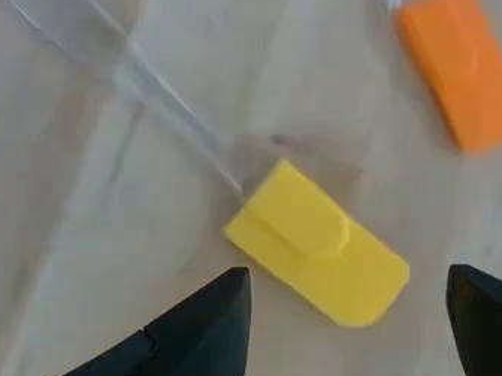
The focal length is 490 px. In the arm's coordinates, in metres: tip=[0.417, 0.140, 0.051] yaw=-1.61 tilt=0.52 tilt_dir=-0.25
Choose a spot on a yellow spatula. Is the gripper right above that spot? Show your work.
Yellow spatula: at (318, 264)
Spot straight below the gripper: (326, 287)
Error right in the picture ≈ -0.002 m
Error up in the picture ≈ 0.007 m
Picture right, in the arm's axes = (cos(yaw), sin(yaw)) = (cos(-1.61), sin(-1.61)) = (-0.039, -0.999)
Picture up, in the arm's axes = (-sin(yaw), cos(yaw)) = (0.999, -0.039)
Move = error right · picture right + error up · picture up = -0.002 · (-0.039, -0.999) + 0.007 · (0.999, -0.039) = (0.007, 0.002) m
Target = tip + move = (0.417, 0.140) + (0.007, 0.002) = (0.424, 0.142) m
Distance to move = √(0.007² + 0.002²) = 0.007 m
Lined up (within 0.02 m)? 0.007 < 0.02, so yes
